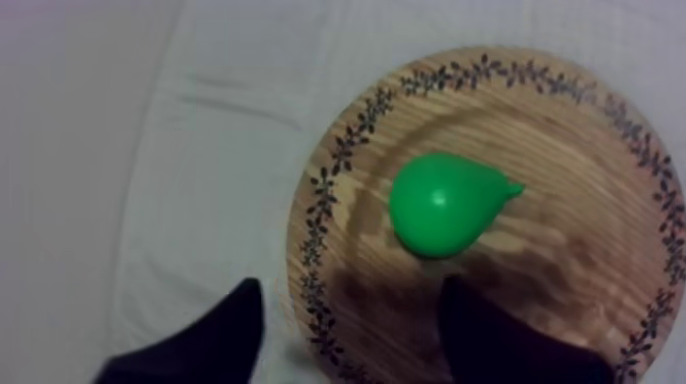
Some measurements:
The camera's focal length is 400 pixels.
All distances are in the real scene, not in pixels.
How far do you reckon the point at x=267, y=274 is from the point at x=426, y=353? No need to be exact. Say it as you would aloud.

one hundred forty-eight millimetres

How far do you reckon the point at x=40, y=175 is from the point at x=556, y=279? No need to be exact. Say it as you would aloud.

four hundred fifty-eight millimetres

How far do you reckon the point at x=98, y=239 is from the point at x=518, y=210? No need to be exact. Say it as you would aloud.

four hundred eighteen millimetres

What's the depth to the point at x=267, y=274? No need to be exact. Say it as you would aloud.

three hundred thirty-two millimetres

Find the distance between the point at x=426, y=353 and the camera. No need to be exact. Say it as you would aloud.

two hundred eighty-one millimetres

